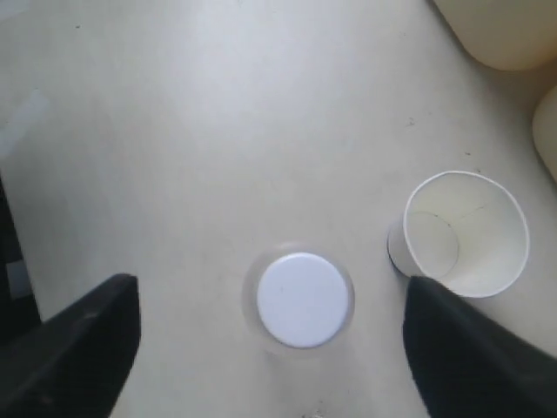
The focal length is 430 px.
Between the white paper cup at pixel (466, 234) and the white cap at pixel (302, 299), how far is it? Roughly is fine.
Around 19 cm
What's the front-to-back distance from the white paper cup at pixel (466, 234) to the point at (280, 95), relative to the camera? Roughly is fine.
Around 5 cm
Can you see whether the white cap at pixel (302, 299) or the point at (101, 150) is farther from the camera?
The point at (101, 150)
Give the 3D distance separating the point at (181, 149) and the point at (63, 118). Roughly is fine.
Around 11 cm
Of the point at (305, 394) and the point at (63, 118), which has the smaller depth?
The point at (305, 394)
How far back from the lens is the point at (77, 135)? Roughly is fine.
Around 37 cm
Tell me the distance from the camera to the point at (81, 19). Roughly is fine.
Around 39 cm
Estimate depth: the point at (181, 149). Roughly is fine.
Around 36 cm
